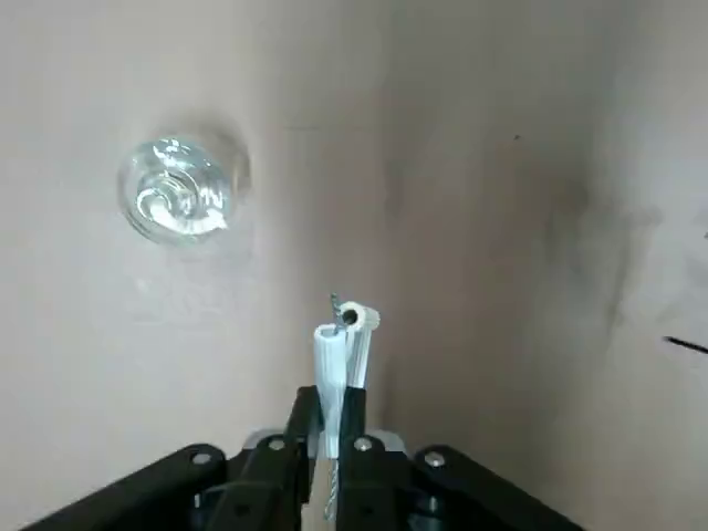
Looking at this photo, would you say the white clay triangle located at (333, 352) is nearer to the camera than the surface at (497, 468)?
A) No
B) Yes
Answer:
B
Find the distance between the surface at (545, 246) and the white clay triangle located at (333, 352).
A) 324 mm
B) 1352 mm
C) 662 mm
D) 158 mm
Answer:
A
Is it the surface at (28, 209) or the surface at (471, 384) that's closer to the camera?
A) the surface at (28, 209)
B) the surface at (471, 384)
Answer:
A
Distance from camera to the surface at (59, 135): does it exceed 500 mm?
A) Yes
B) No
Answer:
B
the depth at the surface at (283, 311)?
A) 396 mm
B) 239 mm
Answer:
A
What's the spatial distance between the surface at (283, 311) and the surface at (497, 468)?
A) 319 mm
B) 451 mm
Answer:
A
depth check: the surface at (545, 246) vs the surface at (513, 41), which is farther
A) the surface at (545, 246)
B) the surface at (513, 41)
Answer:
A
